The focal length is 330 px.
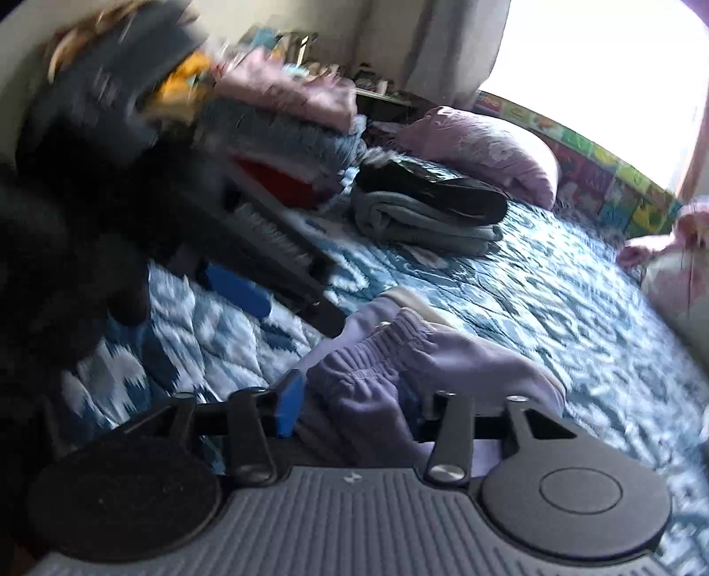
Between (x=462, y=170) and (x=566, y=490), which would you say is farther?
(x=462, y=170)

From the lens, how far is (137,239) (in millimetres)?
107

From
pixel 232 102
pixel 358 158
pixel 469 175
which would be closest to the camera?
pixel 232 102

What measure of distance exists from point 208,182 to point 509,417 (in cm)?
11.4

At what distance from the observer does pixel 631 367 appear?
1.170 ft

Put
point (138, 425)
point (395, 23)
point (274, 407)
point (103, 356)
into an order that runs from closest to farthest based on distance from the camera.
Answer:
point (138, 425), point (274, 407), point (103, 356), point (395, 23)

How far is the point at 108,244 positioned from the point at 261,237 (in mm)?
61

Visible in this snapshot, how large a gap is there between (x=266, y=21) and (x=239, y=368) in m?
1.926

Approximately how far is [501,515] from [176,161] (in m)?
0.126

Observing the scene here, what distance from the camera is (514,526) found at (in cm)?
4.0

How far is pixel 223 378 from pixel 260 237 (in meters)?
0.134

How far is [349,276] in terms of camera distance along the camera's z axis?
1.131 ft

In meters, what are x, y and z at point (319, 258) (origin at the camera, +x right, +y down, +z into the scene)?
(-0.012, -0.016, 0.125)

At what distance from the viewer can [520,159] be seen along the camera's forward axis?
3.375 ft

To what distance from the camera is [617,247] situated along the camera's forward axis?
1154 mm

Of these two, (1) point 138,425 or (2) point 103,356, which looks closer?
(1) point 138,425

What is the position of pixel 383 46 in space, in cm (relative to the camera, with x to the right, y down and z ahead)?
(21.3, -162.0, 164.6)

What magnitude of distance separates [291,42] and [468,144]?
1.113 meters

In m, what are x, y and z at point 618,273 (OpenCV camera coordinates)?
(0.857, -0.084, 0.795)

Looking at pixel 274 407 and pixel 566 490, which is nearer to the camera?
pixel 566 490

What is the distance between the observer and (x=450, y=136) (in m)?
1.155

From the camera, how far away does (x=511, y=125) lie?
1.201 meters

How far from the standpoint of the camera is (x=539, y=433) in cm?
7.0
